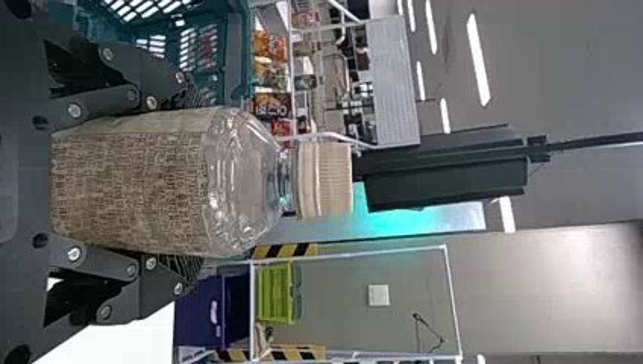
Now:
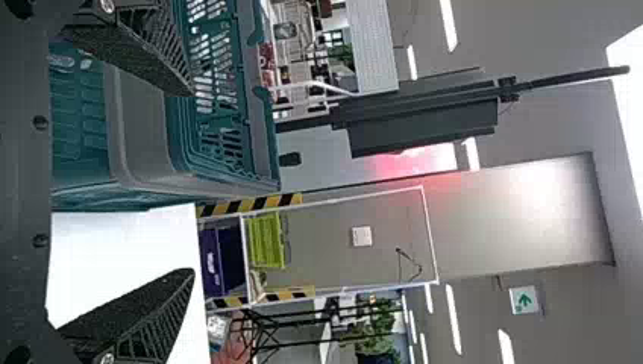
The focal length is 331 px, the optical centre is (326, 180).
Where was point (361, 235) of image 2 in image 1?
[378, 294]
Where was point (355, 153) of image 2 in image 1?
[372, 208]
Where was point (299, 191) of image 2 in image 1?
[315, 242]
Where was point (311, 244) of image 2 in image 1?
[324, 300]
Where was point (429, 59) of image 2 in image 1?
[462, 113]
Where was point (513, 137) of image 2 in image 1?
[550, 197]
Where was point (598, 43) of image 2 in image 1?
out of view
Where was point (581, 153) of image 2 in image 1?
[630, 221]
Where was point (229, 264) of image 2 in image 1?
[233, 315]
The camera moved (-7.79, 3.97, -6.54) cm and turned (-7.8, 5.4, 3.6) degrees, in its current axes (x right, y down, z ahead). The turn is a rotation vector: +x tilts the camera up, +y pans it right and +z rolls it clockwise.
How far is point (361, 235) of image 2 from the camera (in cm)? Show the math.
Same point in image 1: (378, 294)
Lens distortion: small
With the camera's turn undone = (378, 294) rotated by (7.8, -5.4, -3.6) degrees = (350, 242)
Parallax in x = 350 - 361 = -11 px
Pixels from centre = 350 - 326 = 24 px
Depth = (focal length × move right - pixels from centre × move ahead) / parallax = (331 × (-7.79) - 24 × (-6.54)) / (-11) = (-2578.49 - (-156.96)) / (-11) = -2421.53 / (-11) = 220.1 cm
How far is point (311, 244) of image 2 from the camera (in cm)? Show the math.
Same point in image 1: (324, 300)
Lens distortion: small
With the camera's turn undone = (324, 300) rotated by (7.8, -5.4, -3.6) degrees = (299, 252)
Parallax in x = 299 - 311 = -12 px
Pixels from centre = 299 - 326 = -27 px
Depth = (focal length × move right - pixels from centre × move ahead) / parallax = (331 × (-7.79) - (-27) × (-6.54)) / (-12) = (-2578.49 - 176.58) / (-12) = -2755.07 / (-12) = 229.6 cm
